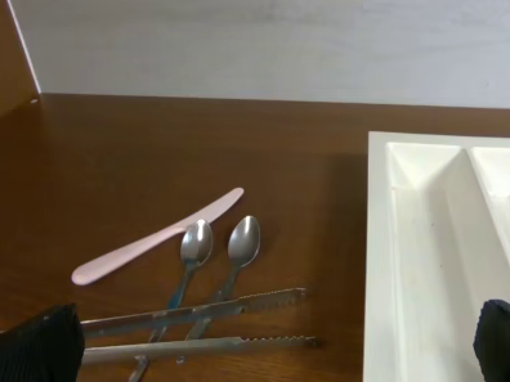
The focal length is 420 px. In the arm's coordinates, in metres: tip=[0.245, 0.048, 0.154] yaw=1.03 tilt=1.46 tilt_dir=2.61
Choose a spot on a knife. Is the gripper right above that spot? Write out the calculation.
Knife: at (93, 270)
Spot straight below the gripper: below the image
Offset right in the image ~ -0.163 m
Offset up in the image ~ 0.186 m
Image right, in the arm's axes = (cos(yaw), sin(yaw)) = (cos(1.03), sin(1.03)) = (0.515, 0.857)
Image up, in the arm's axes = (-sin(yaw), cos(yaw)) = (-0.857, 0.515)
Move = offset right * image right + offset up * image up = -0.163 * (0.515, 0.857) + 0.186 * (-0.857, 0.515) = (-0.243, -0.044) m
New position = tip + move = (0.245, 0.048) + (-0.243, -0.044) = (0.002, 0.004) m
Distance to move = sqrt((-0.243)**2 + (-0.044)**2) = 0.247 m
Lined up (within 0.02 m)? 0.247 >= 0.02, so no
